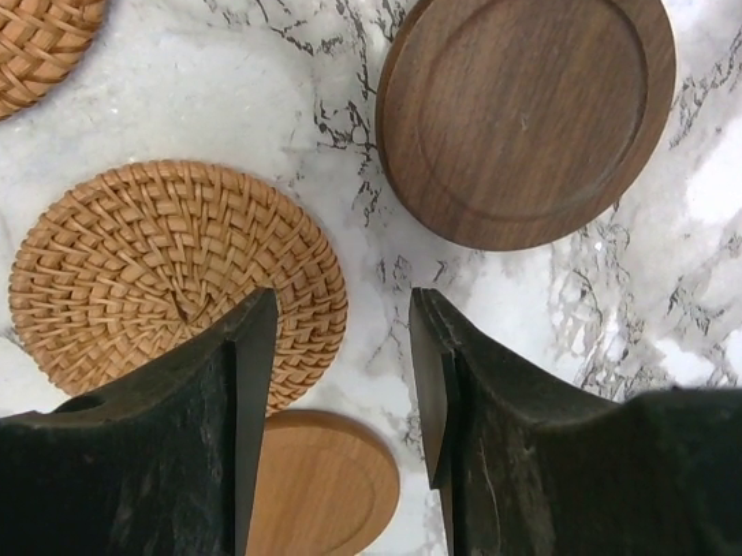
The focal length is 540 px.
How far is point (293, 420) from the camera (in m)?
0.194
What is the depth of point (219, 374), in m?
0.089
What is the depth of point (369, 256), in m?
0.172
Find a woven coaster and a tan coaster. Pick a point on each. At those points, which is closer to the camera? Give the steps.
Woven coaster: at (174, 276), depth ≈ 15.8 cm
Tan coaster: at (331, 488), depth ≈ 21.3 cm
Depths: 15.8 < 21.3
Answer: woven coaster
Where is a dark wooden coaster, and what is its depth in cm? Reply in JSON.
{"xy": [525, 92], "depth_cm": 15.0}
